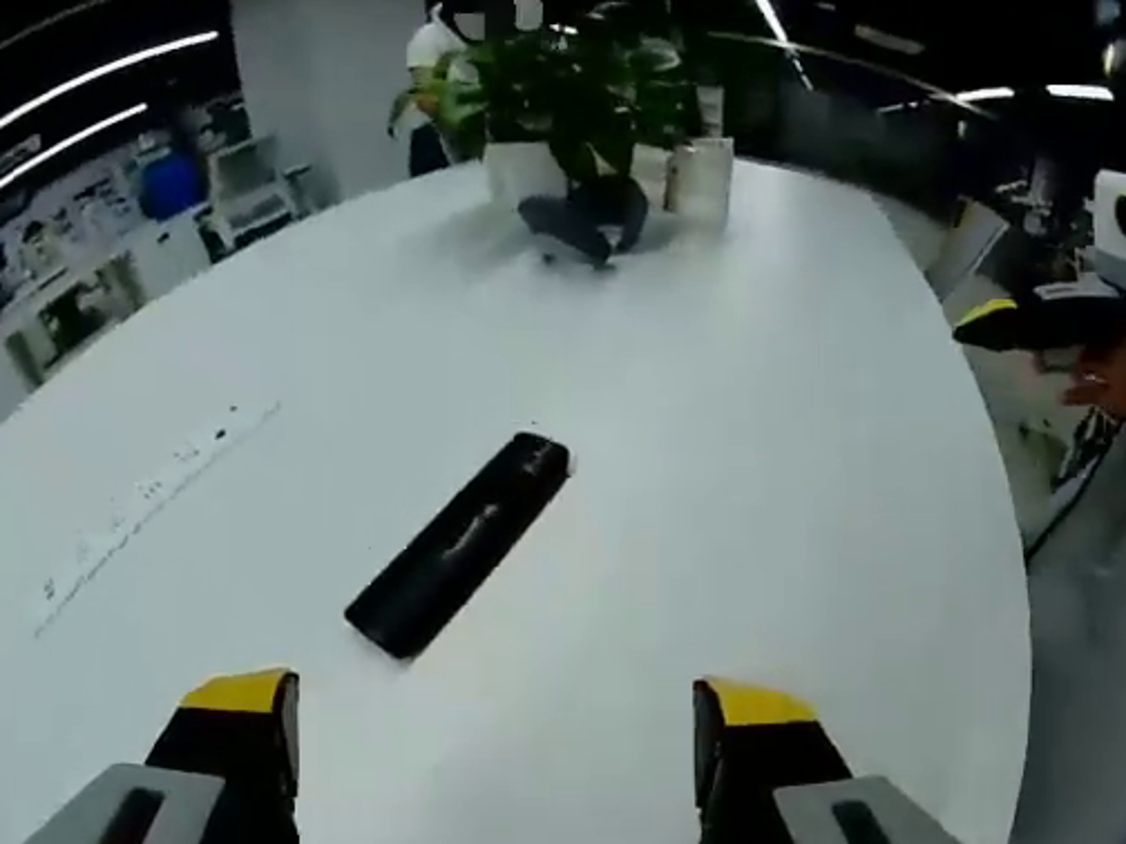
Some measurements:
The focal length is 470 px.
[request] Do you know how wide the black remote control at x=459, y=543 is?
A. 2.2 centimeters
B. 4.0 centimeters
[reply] B
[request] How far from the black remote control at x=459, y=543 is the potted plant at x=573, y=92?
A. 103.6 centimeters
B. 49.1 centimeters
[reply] B
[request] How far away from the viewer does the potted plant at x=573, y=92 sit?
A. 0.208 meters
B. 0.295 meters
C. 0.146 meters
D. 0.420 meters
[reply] D
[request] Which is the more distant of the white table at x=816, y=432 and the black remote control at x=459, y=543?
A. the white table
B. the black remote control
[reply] A
